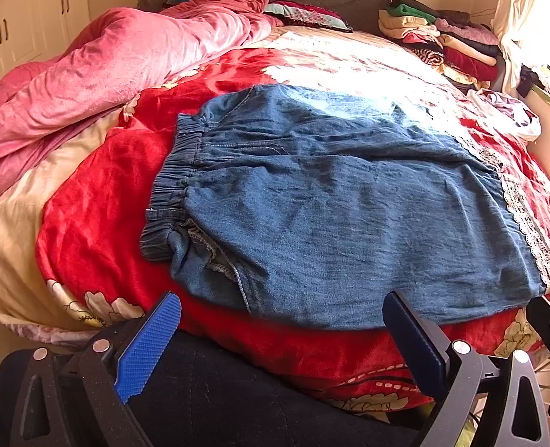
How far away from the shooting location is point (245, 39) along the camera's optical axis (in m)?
0.727

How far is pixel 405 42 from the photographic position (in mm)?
1199

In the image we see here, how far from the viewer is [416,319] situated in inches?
3.14

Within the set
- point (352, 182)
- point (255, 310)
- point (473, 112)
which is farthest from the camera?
point (473, 112)

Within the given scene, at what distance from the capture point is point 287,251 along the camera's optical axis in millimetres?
184

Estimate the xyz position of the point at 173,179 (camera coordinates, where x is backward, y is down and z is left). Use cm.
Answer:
(-21.3, -4.0, 9.2)

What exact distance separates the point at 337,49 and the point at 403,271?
88.9 centimetres

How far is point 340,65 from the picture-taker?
0.531 metres

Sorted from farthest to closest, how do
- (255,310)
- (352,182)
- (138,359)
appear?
1. (352,182)
2. (255,310)
3. (138,359)

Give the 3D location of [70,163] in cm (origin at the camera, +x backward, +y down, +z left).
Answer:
(-29.2, -9.7, 32.8)

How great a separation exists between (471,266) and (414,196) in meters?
0.094

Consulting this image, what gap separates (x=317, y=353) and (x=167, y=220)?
0.157 metres

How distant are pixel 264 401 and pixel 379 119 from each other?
1.178 ft

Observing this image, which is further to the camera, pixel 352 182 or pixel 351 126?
pixel 351 126

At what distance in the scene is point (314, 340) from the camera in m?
0.168

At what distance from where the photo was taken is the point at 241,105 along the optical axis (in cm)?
30.5

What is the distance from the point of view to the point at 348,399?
6.90 inches

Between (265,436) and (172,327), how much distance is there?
0.092 meters

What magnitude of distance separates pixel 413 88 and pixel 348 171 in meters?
0.455

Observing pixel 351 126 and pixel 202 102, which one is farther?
pixel 202 102

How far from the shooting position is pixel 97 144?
320 millimetres

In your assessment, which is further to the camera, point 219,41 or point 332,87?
point 219,41

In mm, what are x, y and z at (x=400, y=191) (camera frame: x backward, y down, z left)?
(-228, -33, -126)
